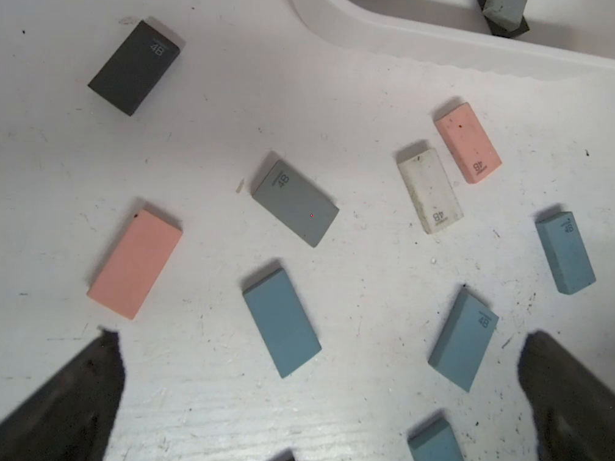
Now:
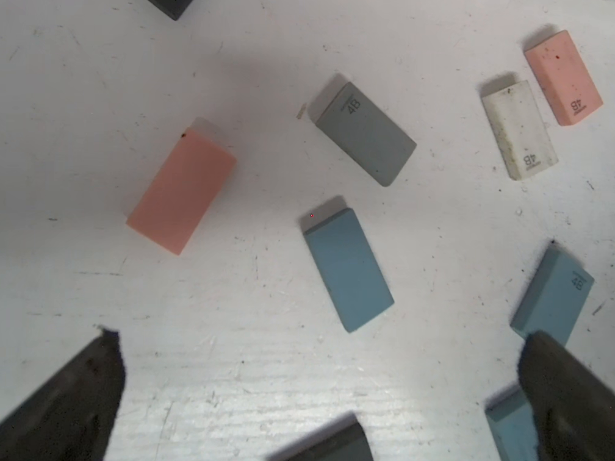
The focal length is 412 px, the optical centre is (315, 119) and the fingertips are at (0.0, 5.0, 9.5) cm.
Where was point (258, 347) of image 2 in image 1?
[204, 396]
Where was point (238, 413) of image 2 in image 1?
[186, 455]
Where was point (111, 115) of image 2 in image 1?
[75, 200]
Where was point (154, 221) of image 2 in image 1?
[111, 290]
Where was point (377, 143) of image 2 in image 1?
[305, 211]
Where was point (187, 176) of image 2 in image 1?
[140, 249]
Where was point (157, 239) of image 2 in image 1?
[113, 306]
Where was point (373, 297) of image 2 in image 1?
[303, 345]
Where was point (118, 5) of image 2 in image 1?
[80, 106]
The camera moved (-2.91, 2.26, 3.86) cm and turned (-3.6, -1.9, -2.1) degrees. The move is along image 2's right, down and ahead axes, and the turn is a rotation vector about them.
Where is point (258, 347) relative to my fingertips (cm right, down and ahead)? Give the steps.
Match in image 1: (204, 396)
Lens distortion: small
Corrected for the turn = (204, 396) rotated by (3.6, 1.9, 2.1) degrees = (213, 354)
Shift in x = 213 - 258 = -45 px
Pixels from centre = 213 - 315 = -102 px
Depth = (focal length * move right - pixels from centre * move ahead) / shift = (412 * (-2.91) - (-102) * 3.86) / (-45) = (-1198.92 - (-393.72)) / (-45) = -805.2 / (-45) = 17.9 cm
Right of the camera: about -2.5 cm
Down from the camera: about 9.3 cm
Offset = (right, down, depth) - fingertips = (-2.5, 9.3, 17.9) - (0.0, 5.0, 9.5) = (-2.5, 4.3, 8.4) cm
Between the fingers? no
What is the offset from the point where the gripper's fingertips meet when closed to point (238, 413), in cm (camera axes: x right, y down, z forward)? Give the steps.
Match in image 1: (186, 455)
Lens distortion: small
Corrected for the turn = (186, 455) rotated by (3.6, 1.9, 2.1) degrees = (195, 407)
Shift in x = 195 - 238 = -43 px
Pixels from centre = 195 - 315 = -120 px
Depth = (focal length * move right - pixels from centre * move ahead) / shift = (412 * (-2.91) - (-120) * 3.86) / (-43) = (-1198.92 - (-463.2)) / (-43) = -735.72 / (-43) = 17.1 cm
Right of the camera: about -3.2 cm
Down from the camera: about 11.5 cm
Offset = (right, down, depth) - fingertips = (-3.2, 11.5, 17.1) - (0.0, 5.0, 9.5) = (-3.2, 6.5, 7.6) cm
Between the fingers? no
